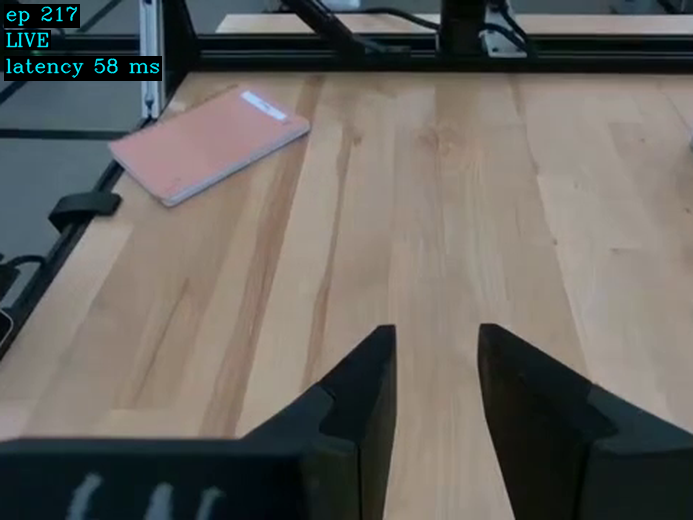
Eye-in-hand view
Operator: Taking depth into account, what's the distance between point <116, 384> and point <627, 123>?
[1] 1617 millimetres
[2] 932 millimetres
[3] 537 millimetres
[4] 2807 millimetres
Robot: [3] 537 millimetres
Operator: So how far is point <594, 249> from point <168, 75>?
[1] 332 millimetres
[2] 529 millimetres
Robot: [2] 529 millimetres
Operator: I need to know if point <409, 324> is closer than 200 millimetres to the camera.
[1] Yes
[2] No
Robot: [2] No
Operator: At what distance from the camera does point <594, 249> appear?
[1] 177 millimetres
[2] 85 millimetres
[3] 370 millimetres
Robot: [3] 370 millimetres
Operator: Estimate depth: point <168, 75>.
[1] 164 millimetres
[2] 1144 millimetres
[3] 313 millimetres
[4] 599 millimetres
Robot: [4] 599 millimetres
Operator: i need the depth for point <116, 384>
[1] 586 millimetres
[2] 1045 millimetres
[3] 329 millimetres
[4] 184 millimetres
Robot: [3] 329 millimetres
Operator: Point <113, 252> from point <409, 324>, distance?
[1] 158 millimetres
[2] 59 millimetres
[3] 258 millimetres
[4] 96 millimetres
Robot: [3] 258 millimetres
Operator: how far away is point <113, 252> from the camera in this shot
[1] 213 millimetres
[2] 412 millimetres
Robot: [2] 412 millimetres
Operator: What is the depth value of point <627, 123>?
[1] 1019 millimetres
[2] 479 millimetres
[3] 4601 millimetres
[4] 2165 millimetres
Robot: [2] 479 millimetres
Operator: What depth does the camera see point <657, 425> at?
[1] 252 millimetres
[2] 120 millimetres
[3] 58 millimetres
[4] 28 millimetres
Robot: [3] 58 millimetres
